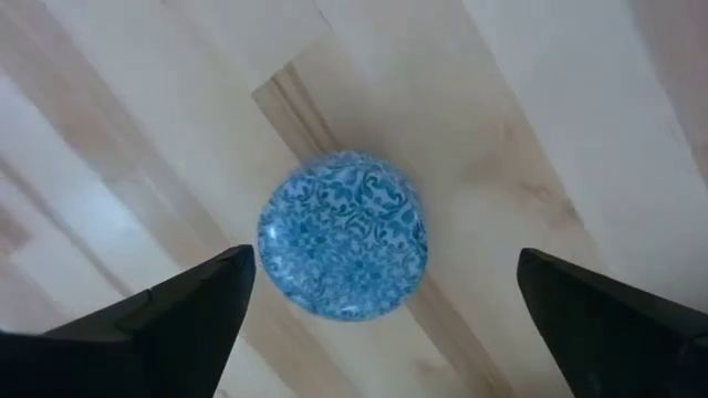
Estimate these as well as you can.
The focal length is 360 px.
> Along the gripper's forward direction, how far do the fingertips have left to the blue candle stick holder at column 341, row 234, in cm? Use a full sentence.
The remaining forward travel before the fingers are even with the blue candle stick holder at column 341, row 234 is 1.5 centimeters.
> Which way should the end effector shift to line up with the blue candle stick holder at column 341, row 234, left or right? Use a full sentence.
With the gripper as reference, the blue candle stick holder at column 341, row 234 sits to the left.
